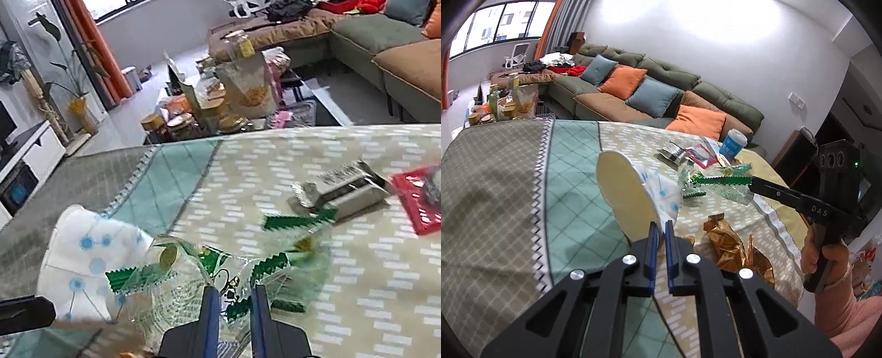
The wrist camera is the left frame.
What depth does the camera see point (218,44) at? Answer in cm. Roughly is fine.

Maybe 242cm.

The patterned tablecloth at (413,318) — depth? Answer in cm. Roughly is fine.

Somewhere near 16cm.

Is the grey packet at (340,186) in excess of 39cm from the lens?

no

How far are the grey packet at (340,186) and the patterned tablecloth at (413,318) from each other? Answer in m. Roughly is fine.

Estimated: 0.11m.

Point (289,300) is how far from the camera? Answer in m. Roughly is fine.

Point (289,300) sits about 0.19m away.

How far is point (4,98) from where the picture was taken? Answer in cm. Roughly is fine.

273cm or so.

